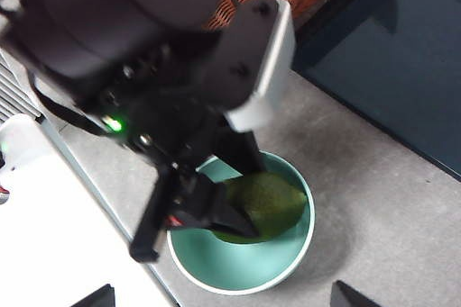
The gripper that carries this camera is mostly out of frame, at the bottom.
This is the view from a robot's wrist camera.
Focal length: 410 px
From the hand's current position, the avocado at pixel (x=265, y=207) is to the right.
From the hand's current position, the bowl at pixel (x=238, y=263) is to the right.
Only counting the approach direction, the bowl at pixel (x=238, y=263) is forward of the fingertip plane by 20.5 cm.
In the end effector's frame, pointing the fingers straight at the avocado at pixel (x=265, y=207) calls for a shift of 3.0 cm to the right and 3.9 cm down.
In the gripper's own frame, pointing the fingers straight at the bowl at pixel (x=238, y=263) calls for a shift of 1.3 cm to the right and 10.9 cm down.
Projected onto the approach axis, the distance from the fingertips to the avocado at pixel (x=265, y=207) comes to 16.4 cm.
